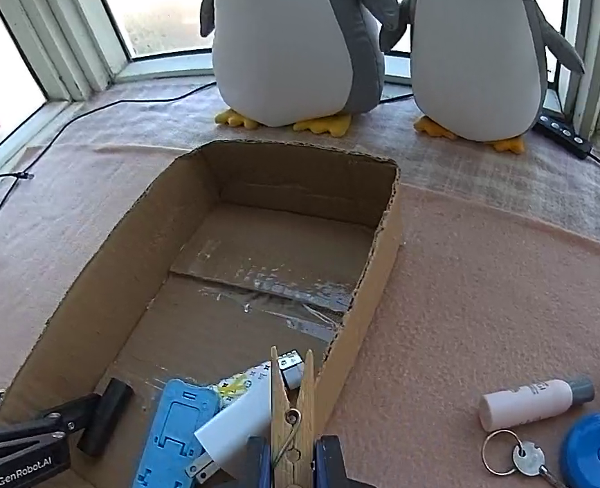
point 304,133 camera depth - 419 millimeters
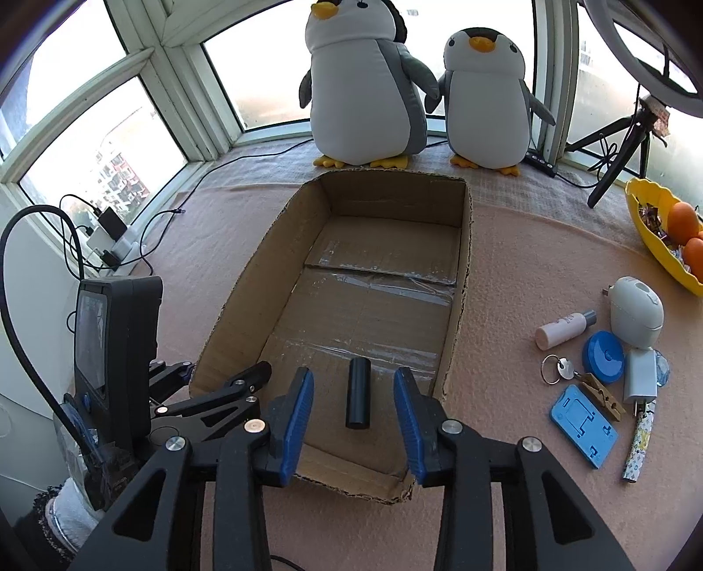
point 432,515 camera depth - 147 millimeters
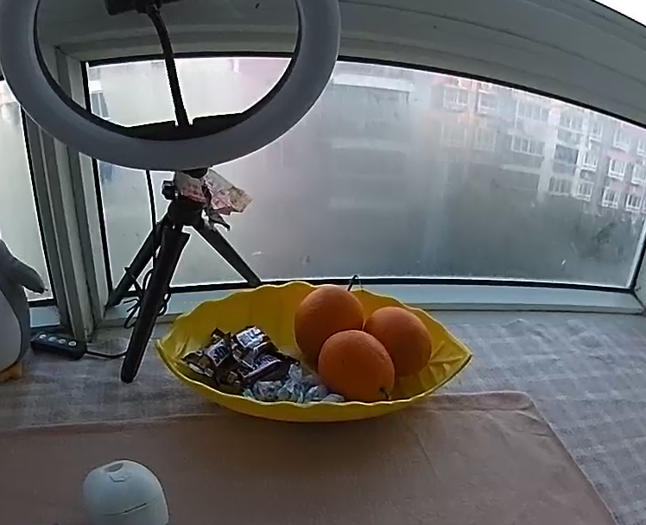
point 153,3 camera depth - 407 millimeters
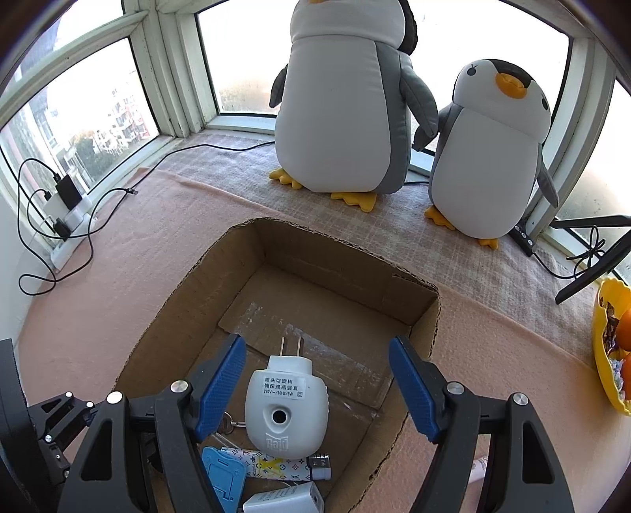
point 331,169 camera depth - 259 millimeters
